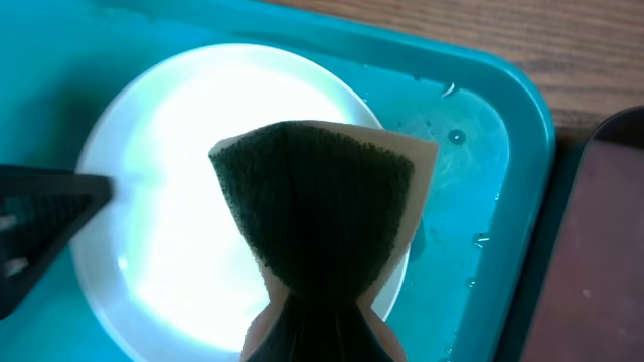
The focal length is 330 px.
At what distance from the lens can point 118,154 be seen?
0.636ft

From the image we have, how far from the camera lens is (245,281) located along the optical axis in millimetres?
187

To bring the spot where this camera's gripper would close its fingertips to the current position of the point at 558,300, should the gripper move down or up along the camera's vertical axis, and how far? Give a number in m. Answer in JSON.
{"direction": "down", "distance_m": 0.026}

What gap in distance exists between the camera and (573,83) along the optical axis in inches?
6.53

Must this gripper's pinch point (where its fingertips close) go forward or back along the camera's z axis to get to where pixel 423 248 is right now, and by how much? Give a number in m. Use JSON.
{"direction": "forward", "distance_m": 0.079}

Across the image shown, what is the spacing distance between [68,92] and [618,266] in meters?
0.33

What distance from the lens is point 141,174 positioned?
195mm

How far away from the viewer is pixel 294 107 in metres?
0.18

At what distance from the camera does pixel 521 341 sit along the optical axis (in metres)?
0.15

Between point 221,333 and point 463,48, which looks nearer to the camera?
point 463,48

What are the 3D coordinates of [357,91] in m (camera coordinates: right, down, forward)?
(0.021, -0.049, 0.179)

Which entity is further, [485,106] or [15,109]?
[15,109]

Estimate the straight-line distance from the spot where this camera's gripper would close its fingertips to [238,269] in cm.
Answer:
10.5

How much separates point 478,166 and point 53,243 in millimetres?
217

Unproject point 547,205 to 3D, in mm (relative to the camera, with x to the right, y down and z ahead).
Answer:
(107, 12, 151)

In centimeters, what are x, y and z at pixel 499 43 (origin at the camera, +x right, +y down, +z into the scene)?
(9.5, -7.2, 17.1)

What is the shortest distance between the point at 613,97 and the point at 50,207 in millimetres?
290

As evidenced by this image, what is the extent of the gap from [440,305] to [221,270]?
12.2 cm

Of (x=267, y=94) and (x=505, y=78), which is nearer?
(x=505, y=78)

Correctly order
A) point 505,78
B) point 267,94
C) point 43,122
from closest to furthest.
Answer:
1. point 505,78
2. point 267,94
3. point 43,122

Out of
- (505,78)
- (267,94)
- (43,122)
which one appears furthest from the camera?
(43,122)

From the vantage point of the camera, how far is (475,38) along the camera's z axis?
17.3 centimetres

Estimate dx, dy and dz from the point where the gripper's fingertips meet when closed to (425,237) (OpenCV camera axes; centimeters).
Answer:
(5.7, -0.4, 7.9)

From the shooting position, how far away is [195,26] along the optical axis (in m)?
0.19

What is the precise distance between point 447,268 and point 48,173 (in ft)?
0.68

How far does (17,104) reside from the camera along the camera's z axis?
21.1 centimetres

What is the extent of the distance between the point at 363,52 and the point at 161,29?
4.84 inches
